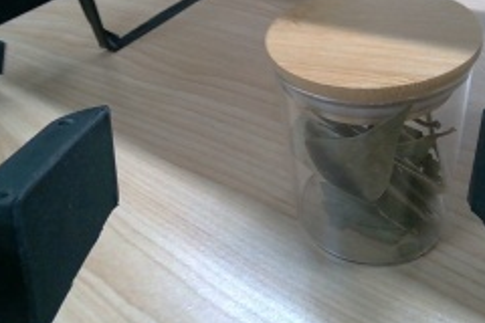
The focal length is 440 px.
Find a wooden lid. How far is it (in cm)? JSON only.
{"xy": [372, 47], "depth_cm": 13.3}
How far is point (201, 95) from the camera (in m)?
0.279
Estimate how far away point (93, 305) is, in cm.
17.2
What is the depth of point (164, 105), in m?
0.276
